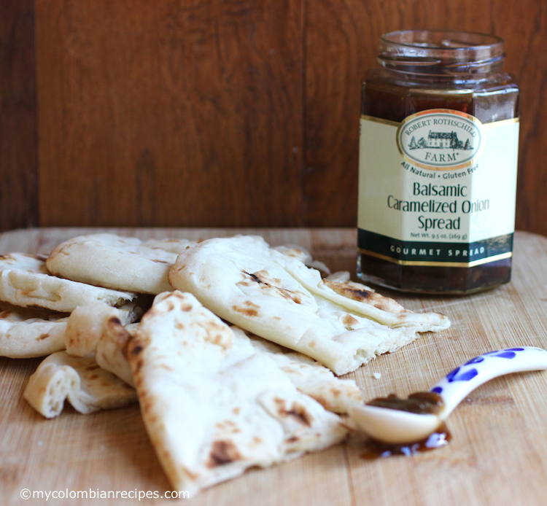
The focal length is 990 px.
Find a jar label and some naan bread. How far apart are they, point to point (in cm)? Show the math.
Jar label: at (437, 188), depth ~ 42.9 cm
Naan bread: at (294, 304), depth ~ 39.4 cm
Offset in the image plane ~ 7.9 cm
Depth offset = 42.9 - 39.4 = 3.5 cm
Distance = sqrt(offset in the image plane**2 + depth offset**2) = sqrt(7.9**2 + 3.5**2) = 8.6 cm
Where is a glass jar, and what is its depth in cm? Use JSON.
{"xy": [438, 164], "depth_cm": 42.5}
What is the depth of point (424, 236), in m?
0.436
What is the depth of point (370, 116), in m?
0.439
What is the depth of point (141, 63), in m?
0.529
